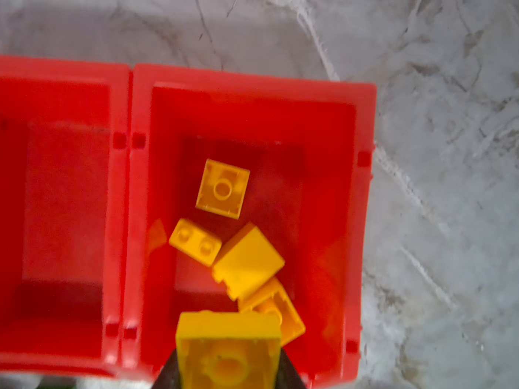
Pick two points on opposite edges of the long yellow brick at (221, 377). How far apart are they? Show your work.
True size ≈ 2.9 cm
Edges: (180, 377), (275, 377)
Apparent size = 275 - 180 = 95 px
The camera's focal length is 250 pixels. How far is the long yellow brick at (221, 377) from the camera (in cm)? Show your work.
Depth = focal length * true size / apparent size = 250 * 2.9 / 95 = 7.6 cm
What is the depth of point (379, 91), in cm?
19.8
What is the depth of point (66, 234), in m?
0.198
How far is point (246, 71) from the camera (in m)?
0.196
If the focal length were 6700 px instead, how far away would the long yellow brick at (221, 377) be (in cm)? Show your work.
Depth = focal length * true size / apparent size = 6700 * 2.9 / 95 = 204.5 cm
